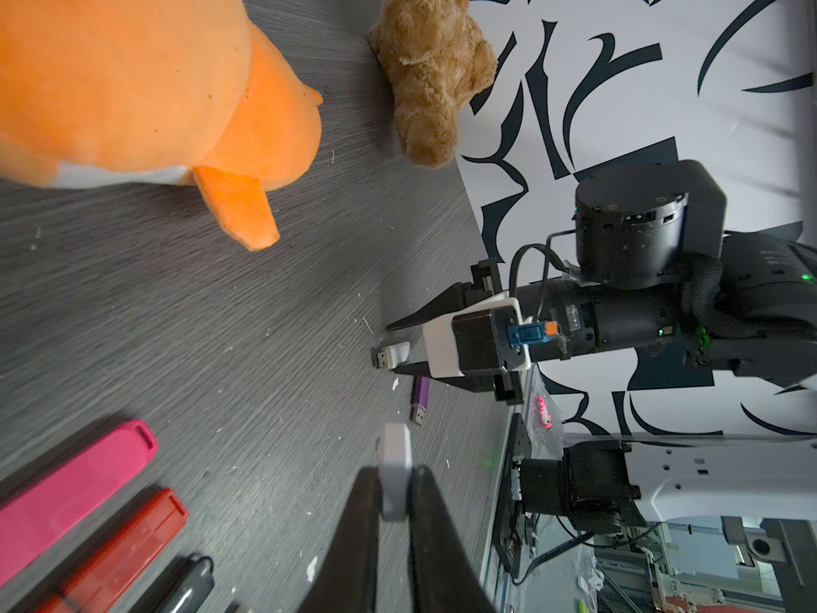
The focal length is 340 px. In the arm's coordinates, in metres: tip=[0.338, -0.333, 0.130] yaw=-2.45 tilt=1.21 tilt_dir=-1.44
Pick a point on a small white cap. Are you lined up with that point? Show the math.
Small white cap: at (394, 452)
Going straight down, the gripper lands at: (187, 482)
Offset right in the image ≈ -0.007 m (as if seen from straight overhead; perspective puts the point's pixel right of the landing spot)
Offset up in the image ≈ 0.009 m
Image right, in the arm's axes = (cos(yaw), sin(yaw)) = (cos(-2.45), sin(-2.45)) = (-0.770, -0.638)
Image up, in the arm's axes = (-sin(yaw), cos(yaw)) = (0.638, -0.770)
Move = offset right * image right + offset up * image up = -0.007 * (-0.770, -0.638) + 0.009 * (0.638, -0.770) = (0.011, -0.002) m
Goal = tip + move = (0.338, -0.333) + (0.011, -0.002) = (0.349, -0.335) m
Distance to move = sqrt(0.011^2 + (-0.002)^2) = 0.011 m
Lined up (within 0.02 m)? 0.011 < 0.02, so yes
